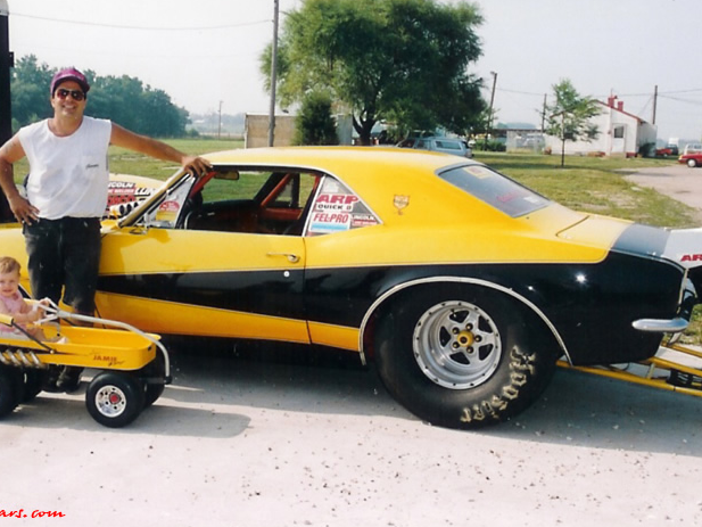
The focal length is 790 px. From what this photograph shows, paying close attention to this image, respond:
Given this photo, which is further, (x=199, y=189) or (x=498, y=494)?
(x=199, y=189)

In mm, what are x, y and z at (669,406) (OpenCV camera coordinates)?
(1906, 858, 4806)

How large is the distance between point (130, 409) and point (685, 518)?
8.89 ft

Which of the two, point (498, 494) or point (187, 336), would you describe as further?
point (187, 336)

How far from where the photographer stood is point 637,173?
38.1m

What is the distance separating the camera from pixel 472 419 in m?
4.20

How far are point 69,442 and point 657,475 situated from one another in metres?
2.88

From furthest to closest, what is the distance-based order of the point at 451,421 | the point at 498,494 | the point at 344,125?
1. the point at 344,125
2. the point at 451,421
3. the point at 498,494

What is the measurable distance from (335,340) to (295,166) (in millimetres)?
1062

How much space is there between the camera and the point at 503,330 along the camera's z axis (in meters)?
4.11

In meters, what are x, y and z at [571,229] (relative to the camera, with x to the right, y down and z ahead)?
(1.23, -0.19, 4.44)

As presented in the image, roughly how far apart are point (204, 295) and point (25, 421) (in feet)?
3.87

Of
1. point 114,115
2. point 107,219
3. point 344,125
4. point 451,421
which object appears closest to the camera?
point 451,421

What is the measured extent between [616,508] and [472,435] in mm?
926

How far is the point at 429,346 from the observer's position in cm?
435

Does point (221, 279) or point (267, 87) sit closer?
point (221, 279)

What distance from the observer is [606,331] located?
13.0 feet

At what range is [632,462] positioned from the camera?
3.94 metres

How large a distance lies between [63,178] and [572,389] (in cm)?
334

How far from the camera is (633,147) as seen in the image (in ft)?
231

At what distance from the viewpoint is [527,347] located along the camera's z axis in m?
4.08

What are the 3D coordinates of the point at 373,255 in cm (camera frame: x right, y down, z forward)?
(12, -4, 432)

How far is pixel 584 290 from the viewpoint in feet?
13.0
